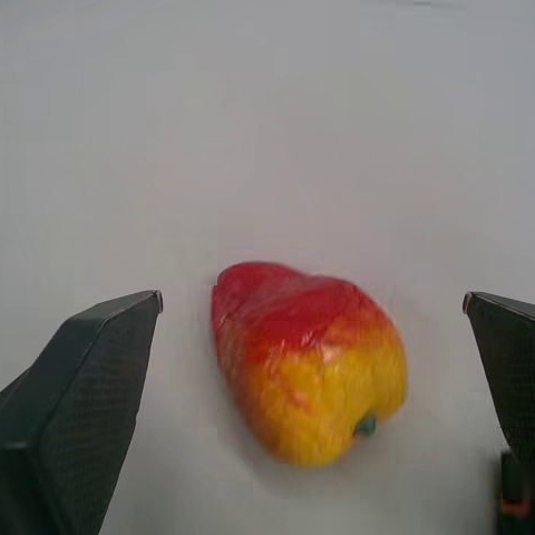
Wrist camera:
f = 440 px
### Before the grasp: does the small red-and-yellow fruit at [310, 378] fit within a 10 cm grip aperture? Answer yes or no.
yes

